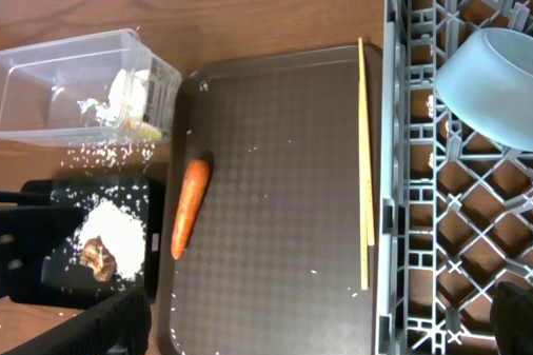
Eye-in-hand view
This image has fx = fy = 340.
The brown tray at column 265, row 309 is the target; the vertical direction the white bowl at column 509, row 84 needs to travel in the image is down.
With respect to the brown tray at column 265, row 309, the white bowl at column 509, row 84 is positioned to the right in the frame.
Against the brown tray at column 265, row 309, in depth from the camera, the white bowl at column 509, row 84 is closer.
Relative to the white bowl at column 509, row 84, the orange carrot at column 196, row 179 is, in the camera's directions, 29.6 cm left, 6.4 cm down and 19.9 cm forward.
